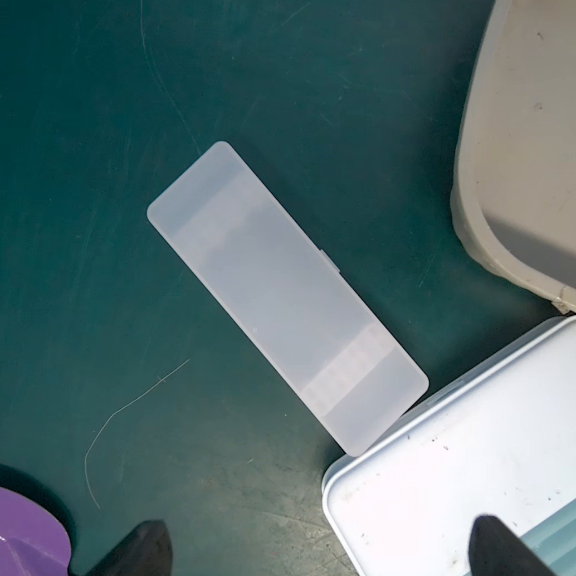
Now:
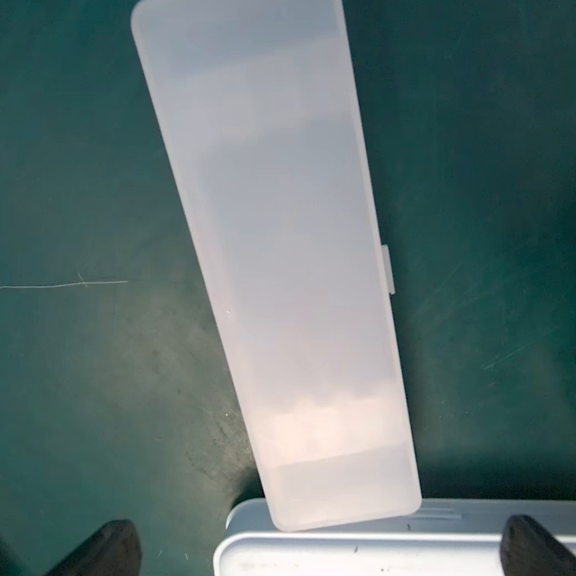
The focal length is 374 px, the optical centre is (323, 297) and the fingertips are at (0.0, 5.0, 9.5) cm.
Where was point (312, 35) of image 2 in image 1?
[233, 177]
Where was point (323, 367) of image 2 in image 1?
[323, 331]
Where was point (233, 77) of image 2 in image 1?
[204, 215]
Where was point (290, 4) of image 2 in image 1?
[216, 171]
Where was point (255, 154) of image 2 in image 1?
[230, 246]
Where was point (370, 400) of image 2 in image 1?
[360, 335]
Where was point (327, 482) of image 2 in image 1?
[367, 407]
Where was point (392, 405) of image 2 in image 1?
[374, 331]
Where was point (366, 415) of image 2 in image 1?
[362, 346]
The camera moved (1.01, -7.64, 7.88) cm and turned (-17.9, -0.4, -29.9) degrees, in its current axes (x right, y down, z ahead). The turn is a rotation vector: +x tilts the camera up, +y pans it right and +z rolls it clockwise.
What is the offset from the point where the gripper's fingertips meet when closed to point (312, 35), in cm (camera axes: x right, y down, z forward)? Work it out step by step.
Same point in image 1: (233, 177)
Lens distortion: small
Without the rotation = (233, 177) rotated by (17.9, 0.4, 29.9) degrees = (338, -3)
Disparity in y = -3 - 35 = -38 px
Pixels from centre = -3 - 297 = -300 px
Depth = (focal length × move down - pixels from centre × move ahead) / disparity = (374 × (-7.64) - (-300) × 7.88) / (-38) = (-2857.36 - (-2364)) / (-38) = -493.36 / (-38) = 13.0 cm
Right of the camera ≈ -0.4 cm
Down from the camera ≈ -8.6 cm
Offset = (right, down, depth) - fingertips = (-0.4, -8.6, 13.0) - (0.0, 5.0, 9.5) = (-0.4, -13.6, 3.5) cm
Between the fingers? no
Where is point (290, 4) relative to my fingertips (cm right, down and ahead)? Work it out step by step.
Same point in image 1: (216, 171)
Lens distortion: small, but non-square pixels can throw off triangulation
Depth ≈ 12.7 cm
Right of the camera ≈ -1.1 cm
Down from the camera ≈ -9.3 cm
Offset = (right, down, depth) - fingertips = (-1.1, -9.3, 12.7) - (0.0, 5.0, 9.5) = (-1.1, -14.3, 3.2) cm
Between the fingers? no
